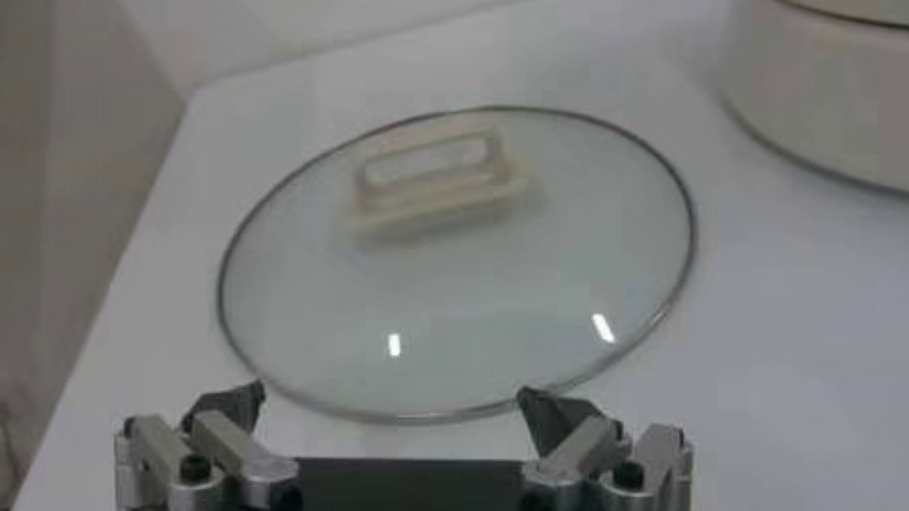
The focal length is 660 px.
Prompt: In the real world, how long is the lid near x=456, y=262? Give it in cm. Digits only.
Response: 27.0

